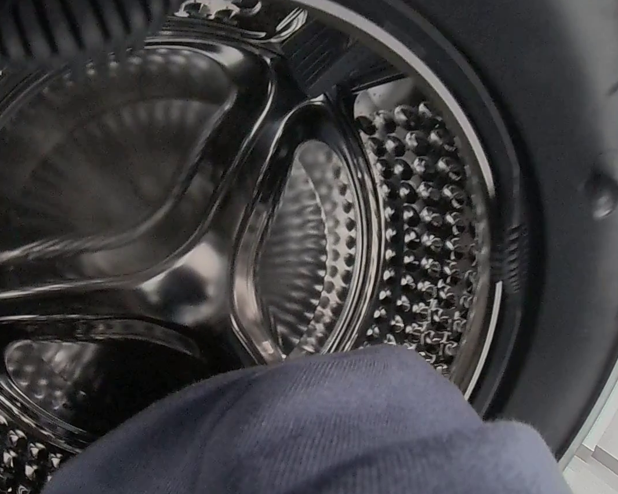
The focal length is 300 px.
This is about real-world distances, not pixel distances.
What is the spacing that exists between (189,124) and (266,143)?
0.258 ft

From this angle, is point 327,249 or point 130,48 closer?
point 130,48

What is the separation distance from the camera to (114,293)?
237 millimetres

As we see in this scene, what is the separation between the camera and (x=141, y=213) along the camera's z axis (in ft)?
0.805

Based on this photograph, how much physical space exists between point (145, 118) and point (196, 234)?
0.126 metres

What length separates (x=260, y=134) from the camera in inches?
12.05

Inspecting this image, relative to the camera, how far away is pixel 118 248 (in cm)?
23.6

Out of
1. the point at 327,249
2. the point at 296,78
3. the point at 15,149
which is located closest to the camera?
the point at 15,149

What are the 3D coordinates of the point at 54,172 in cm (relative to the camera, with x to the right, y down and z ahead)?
(-22.2, -7.9, 21.4)

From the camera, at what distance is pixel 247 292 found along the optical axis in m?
0.299

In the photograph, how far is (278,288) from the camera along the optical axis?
1.117 ft

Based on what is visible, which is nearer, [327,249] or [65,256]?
[65,256]

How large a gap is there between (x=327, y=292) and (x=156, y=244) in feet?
0.709

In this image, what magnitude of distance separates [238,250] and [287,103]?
0.170 meters

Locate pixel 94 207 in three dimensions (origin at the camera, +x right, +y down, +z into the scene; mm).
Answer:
(-186, -43, 229)

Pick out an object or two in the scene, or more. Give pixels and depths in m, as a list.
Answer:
- steel drum (172,195): 0.259 m

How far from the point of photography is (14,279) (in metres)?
0.195

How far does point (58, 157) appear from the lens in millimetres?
215
